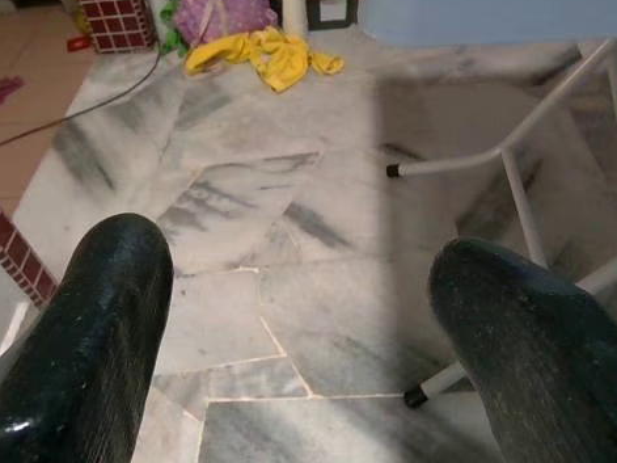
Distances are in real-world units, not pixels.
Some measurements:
the spot at pixel (177, 13) ↔ the spot at pixel (300, 451) distance = 1.163m
camera range to the spot at pixel (253, 361) = 0.881m
range the spot at pixel (518, 0) to the spot at pixel (253, 361) = 0.765m
measured depth of the spot at pixel (518, 0) = 0.199m
closer: the spot at pixel (223, 202) or the spot at pixel (177, 13) = The spot at pixel (223, 202)
Euclidean the spot at pixel (223, 202)–the spot at pixel (269, 53) = 0.501m
